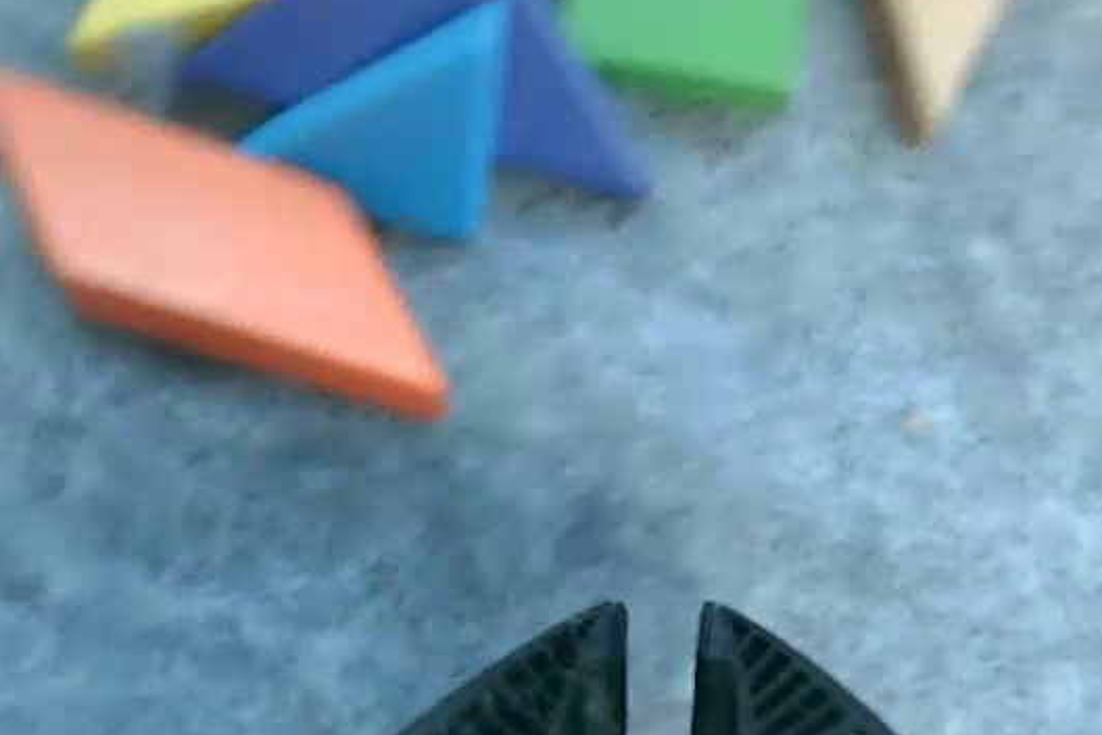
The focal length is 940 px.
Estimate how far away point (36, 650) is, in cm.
11.6
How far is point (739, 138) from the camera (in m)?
0.141
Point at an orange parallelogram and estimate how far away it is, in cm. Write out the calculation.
Pixel: (218, 249)
Edge pixels: (187, 347), (248, 160)
Apparent size = √((248 - 187)² + (347 - 160)²) = 197 px
Actual size ≈ 2.5 cm
Distance = focal length × actual size / apparent size = 940 × 2.5 / 197 = 11.9 cm
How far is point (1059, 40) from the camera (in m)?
0.153
